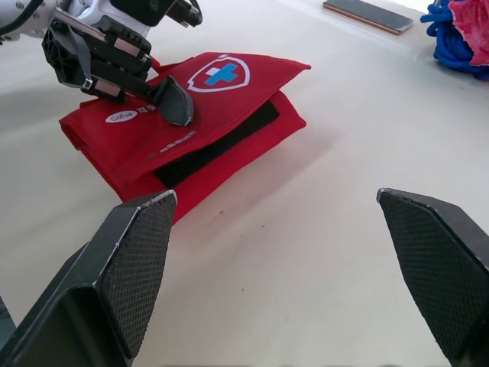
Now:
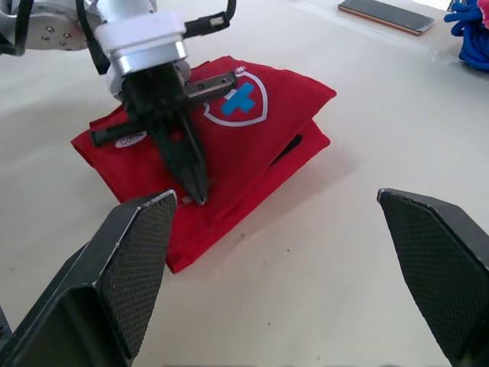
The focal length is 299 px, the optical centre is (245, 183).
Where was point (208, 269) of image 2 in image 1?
[188, 242]
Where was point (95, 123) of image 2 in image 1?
[85, 104]
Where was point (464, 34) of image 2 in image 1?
[437, 35]
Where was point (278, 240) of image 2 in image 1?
[255, 217]
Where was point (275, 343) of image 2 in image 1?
[249, 308]
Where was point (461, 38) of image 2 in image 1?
[435, 38]
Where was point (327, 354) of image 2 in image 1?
[296, 317]
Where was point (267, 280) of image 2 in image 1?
[244, 252]
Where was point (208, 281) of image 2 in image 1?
[188, 253]
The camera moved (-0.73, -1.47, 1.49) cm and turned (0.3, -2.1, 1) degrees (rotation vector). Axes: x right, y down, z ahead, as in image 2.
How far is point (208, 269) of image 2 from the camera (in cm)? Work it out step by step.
Match in image 1: (188, 242)
Lens distortion: small
Without the rotation = (188, 242) rotated by (-0.3, 2.1, -1) degrees = (200, 244)
Shift in y = 244 - 269 = -25 px
Pixels from centre = 244 - 183 = 61 px
Depth = (focal length * move down - pixels from centre * move ahead) / shift = (299 * (-1.47) - 61 * 1.49) / (-25) = (-439.53 - 90.89) / (-25) = -530.42 / (-25) = 21.2 cm
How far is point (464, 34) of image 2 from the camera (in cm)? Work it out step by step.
Match in image 1: (437, 35)
Lens distortion: small
Without the rotation = (437, 35) rotated by (-0.3, 2.1, -1) degrees = (450, 30)
Shift in x = 450 - 464 = -14 px
Pixels from centre = 450 - 245 = 205 px
Depth = (focal length * move right - pixels from centre * move ahead) / shift = (299 * (-0.73) - 205 * 1.49) / (-14) = (-218.27 - 305.45) / (-14) = -523.72 / (-14) = 37.4 cm
